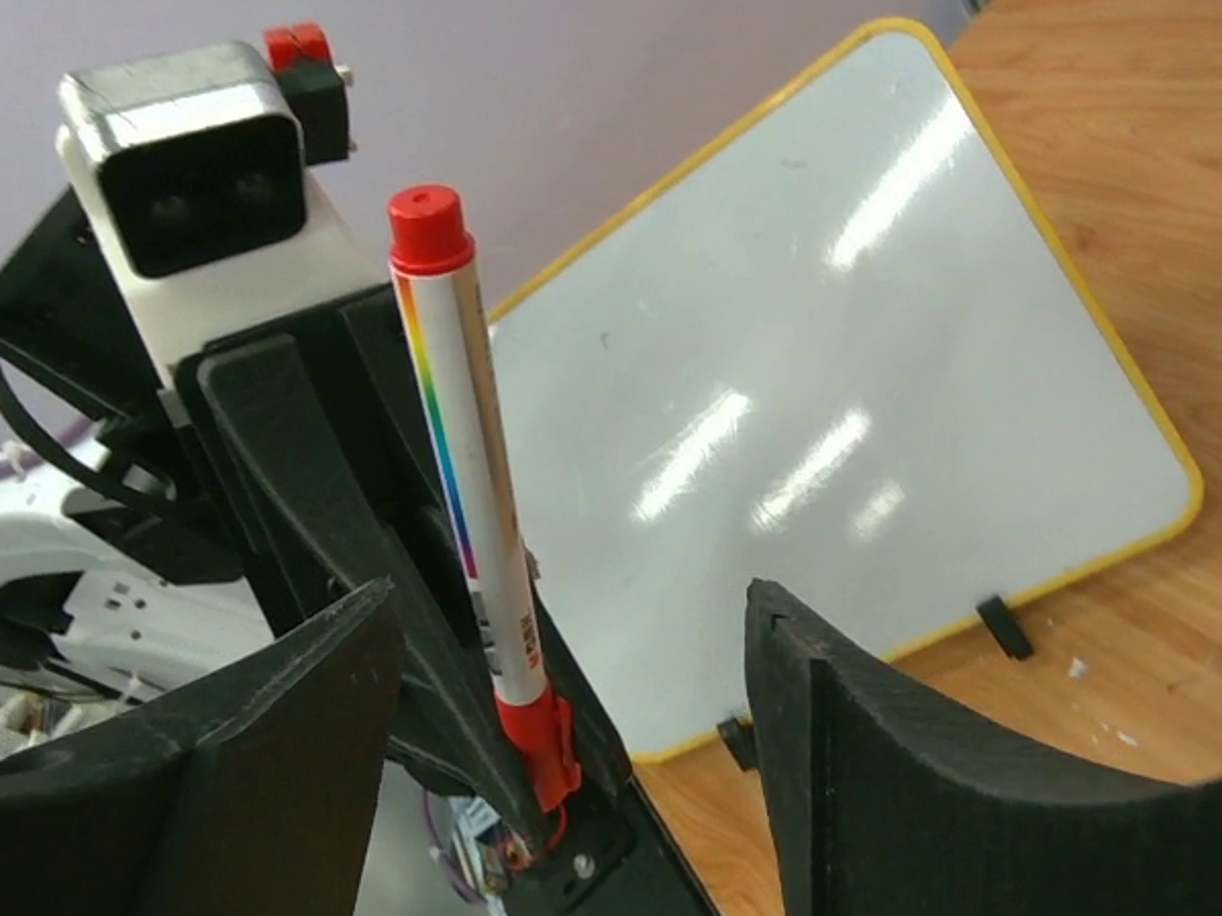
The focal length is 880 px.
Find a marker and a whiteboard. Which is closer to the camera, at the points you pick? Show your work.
Marker: at (433, 266), depth ≈ 9.8 cm
Whiteboard: at (829, 406), depth ≈ 44.8 cm
Depths: 9.8 < 44.8
Closer to the camera: marker
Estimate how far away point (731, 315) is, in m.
0.453
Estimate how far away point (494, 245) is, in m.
0.768
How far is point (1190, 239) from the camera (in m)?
0.521
